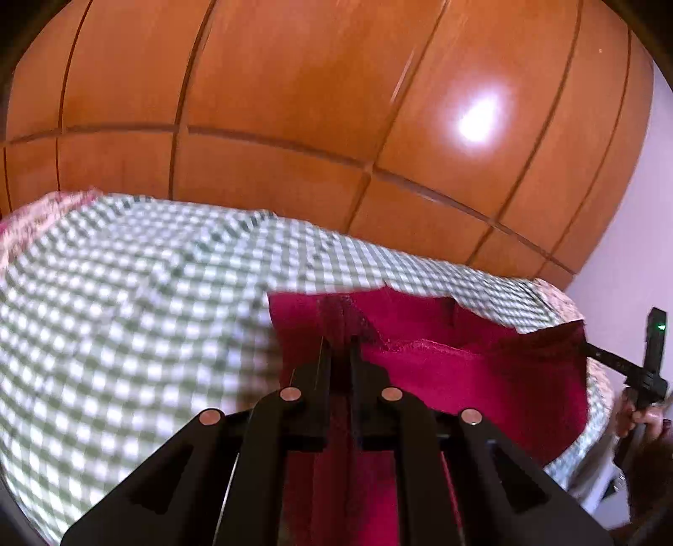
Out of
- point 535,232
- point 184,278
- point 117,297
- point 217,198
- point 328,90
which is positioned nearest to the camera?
point 117,297

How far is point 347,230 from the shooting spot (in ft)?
1.918

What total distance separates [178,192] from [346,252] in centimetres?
38.8

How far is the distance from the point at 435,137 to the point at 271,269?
1.392 ft

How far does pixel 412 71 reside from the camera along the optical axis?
0.356m

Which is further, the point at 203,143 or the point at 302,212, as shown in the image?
the point at 302,212

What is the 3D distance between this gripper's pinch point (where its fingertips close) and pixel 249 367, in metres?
0.156

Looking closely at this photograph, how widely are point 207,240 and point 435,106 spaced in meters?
0.493

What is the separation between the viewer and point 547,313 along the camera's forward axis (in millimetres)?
626

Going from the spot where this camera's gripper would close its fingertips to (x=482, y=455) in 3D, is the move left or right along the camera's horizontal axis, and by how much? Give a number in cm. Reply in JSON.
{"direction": "right", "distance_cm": 3.8}

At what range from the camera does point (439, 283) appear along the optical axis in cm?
50.2

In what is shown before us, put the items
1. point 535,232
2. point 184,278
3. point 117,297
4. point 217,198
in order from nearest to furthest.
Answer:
1. point 117,297
2. point 184,278
3. point 217,198
4. point 535,232

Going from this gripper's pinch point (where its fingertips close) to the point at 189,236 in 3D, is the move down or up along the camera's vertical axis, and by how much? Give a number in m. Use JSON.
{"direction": "up", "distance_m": 0.105}

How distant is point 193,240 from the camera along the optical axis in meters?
0.334

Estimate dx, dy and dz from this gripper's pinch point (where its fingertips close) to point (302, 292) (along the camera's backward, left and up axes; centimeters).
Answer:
(-21.5, 4.3, 1.9)

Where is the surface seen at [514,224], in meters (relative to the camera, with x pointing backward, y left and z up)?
(-0.616, -0.530, 0.169)

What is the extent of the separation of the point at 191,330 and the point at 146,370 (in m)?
0.073

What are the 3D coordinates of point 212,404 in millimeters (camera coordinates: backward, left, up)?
(-199, 112, -113)

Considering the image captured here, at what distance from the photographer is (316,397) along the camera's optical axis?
0.252 ft

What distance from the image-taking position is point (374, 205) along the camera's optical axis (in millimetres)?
549

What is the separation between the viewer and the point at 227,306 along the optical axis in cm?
29.2

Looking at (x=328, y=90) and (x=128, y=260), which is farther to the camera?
(x=328, y=90)

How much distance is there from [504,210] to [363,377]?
716 mm

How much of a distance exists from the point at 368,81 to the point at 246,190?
1.078 ft

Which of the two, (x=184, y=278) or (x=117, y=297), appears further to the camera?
(x=184, y=278)

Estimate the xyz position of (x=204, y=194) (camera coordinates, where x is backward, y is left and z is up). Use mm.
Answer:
(-482, 277, 186)

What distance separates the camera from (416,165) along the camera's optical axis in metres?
0.492
